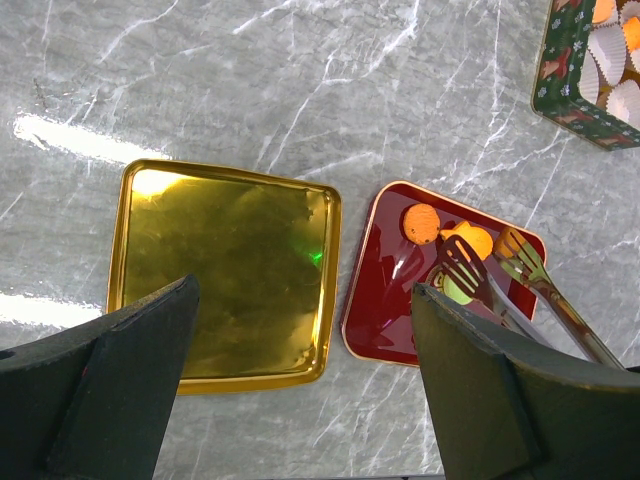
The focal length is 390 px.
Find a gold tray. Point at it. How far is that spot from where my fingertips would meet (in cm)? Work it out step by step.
Where the fingertips would meet: pixel (302, 289), depth ≈ 14.9 cm
Gold tray: pixel (256, 235), depth ≈ 32.7 cm
Ahead = object depth - fingertip depth = 32.7 - 14.9 = 17.8 cm
Right of the fingertips ≈ -4.6 cm
Down from the fingertips ≈ -2.4 cm
Distance = √(ahead² + right² + down²) = √(17.8² + (-4.6)² + (-2.4)²) = 18.5 cm
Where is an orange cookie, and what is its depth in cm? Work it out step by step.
Location: (421, 224)
Opposite edges: (421, 204), (421, 244)
Apparent size = 244 - 204 = 40 px
Real size ≈ 3.9 cm
Depth = focal length · real size / apparent size = 390 · 3.9 / 40 = 38.0 cm
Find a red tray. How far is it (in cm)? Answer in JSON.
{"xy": [390, 262], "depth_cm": 38.0}
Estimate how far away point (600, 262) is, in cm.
52.0
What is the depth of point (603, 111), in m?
0.422
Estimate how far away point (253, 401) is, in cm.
33.6
